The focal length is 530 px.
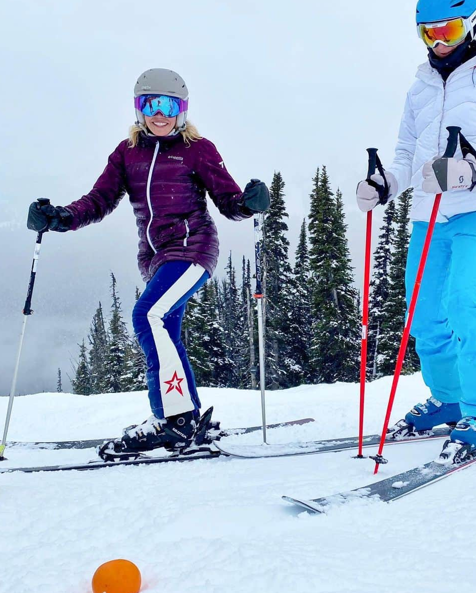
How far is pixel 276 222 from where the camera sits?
28.9 m

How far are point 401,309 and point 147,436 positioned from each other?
25.2 metres

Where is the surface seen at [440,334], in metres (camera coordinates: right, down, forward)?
(1.36, 0.26, 3.58)

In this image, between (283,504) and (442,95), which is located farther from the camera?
(442,95)

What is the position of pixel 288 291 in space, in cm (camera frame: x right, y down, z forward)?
(284, -26, 3007)

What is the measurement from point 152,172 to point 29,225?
0.92 m

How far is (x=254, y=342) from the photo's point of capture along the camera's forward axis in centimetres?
2738

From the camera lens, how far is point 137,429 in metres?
3.43

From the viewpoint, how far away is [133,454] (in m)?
3.35

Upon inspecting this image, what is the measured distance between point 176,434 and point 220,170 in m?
1.81

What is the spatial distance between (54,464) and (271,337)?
24.7 meters

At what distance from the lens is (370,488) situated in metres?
2.33

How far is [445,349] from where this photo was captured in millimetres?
3588

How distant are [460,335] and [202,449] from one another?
5.61 ft

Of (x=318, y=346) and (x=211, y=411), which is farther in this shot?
(x=318, y=346)

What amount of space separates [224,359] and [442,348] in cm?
2641

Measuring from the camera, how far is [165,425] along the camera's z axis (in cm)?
347

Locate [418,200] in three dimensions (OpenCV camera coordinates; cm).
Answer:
(122, -65, 361)

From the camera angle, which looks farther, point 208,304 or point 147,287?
point 208,304

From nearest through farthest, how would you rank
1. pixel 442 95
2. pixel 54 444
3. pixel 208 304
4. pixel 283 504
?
1. pixel 283 504
2. pixel 442 95
3. pixel 54 444
4. pixel 208 304

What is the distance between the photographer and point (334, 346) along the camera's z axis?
28243 millimetres

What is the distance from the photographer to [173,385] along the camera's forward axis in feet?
11.4

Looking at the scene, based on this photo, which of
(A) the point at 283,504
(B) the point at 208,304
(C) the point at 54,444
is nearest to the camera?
(A) the point at 283,504
